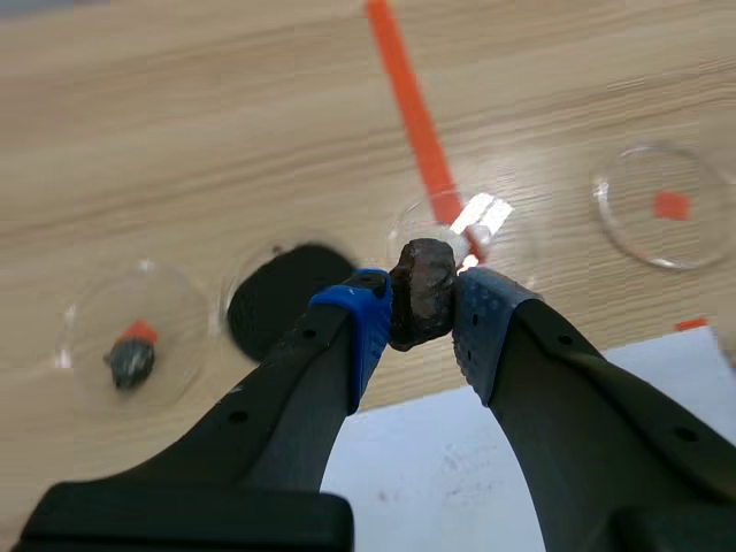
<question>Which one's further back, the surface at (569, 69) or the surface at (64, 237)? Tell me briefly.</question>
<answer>The more distant is the surface at (569, 69).</answer>
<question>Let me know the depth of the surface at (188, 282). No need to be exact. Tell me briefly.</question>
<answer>Its depth is about 28 cm.</answer>
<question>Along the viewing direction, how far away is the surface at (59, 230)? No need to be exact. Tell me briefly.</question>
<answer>Estimated at 29 cm.</answer>
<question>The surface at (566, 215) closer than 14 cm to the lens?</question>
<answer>no</answer>
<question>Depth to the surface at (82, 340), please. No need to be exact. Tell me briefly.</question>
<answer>Approximately 27 cm.</answer>
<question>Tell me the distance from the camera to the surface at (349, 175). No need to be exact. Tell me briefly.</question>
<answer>31 cm from the camera.</answer>
